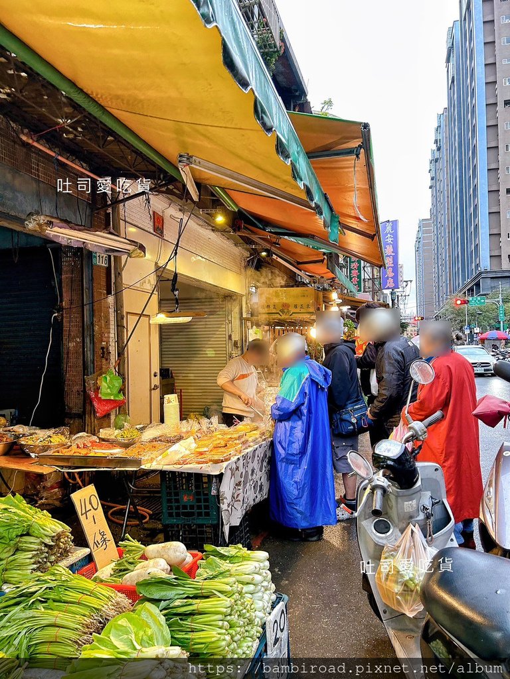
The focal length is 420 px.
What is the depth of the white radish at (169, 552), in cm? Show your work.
Edges: (144, 555), (188, 553)
Real size ~ 26.9 cm
Size in pixels = sqrt((188 - 144)**2 + (555 - 553)**2) = 44 px
Depth = focal length * real size / size in pixels = 420 * 26.9 / 44 = 256.8 cm
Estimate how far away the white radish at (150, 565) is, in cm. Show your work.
Edges: (136, 565), (170, 569)
Real size ~ 19.7 cm
Size in pixels = sqrt((170 - 136)**2 + (569 - 565)**2) = 34 px
Depth = focal length * real size / size in pixels = 420 * 19.7 / 34 = 243.4 cm
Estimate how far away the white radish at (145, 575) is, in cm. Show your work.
Edges: (121, 582), (168, 567)
Real size ~ 28.1 cm
Size in pixels = sqrt((168 - 121)**2 + (582 - 567)**2) = 49 px
Depth = focal length * real size / size in pixels = 420 * 28.1 / 49 = 240.9 cm
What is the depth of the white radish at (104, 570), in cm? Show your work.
Edges: (94, 575), (115, 563)
Real size ~ 15.6 cm
Size in pixels = sqrt((115 - 94)**2 + (575 - 563)**2) = 24 px
Depth = focal length * real size / size in pixels = 420 * 15.6 / 24 = 273.0 cm
